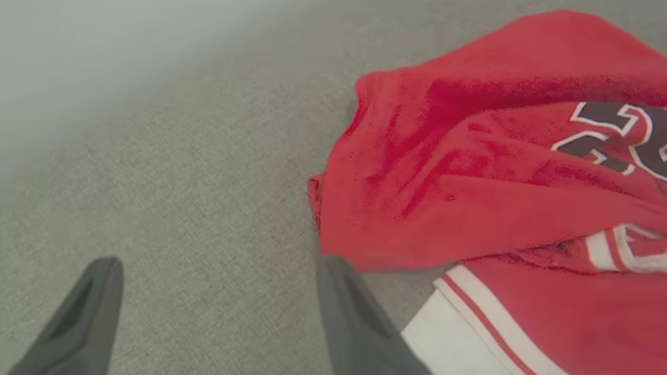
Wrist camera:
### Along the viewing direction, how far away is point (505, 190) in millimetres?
It's about 269 millimetres away.

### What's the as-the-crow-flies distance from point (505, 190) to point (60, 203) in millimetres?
I get 268 millimetres.

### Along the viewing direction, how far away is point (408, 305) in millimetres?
Its depth is about 260 millimetres.

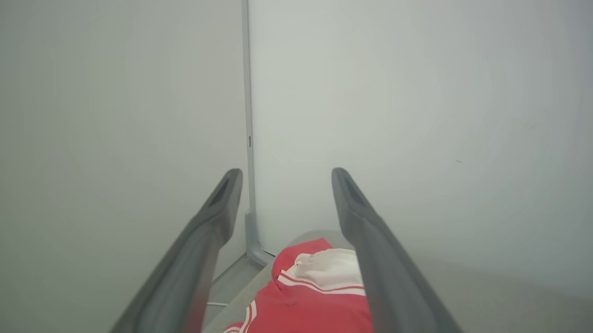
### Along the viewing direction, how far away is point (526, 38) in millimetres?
It's about 403 millimetres away.

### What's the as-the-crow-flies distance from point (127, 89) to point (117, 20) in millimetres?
I get 126 millimetres.

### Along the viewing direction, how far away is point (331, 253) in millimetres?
Its depth is about 340 millimetres.

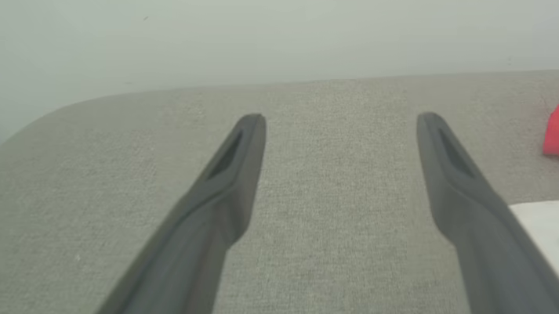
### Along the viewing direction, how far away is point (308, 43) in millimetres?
It's about 602 millimetres away.

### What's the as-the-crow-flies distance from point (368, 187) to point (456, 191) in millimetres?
I get 215 millimetres.

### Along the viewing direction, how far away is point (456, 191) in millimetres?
Its depth is about 76 millimetres.

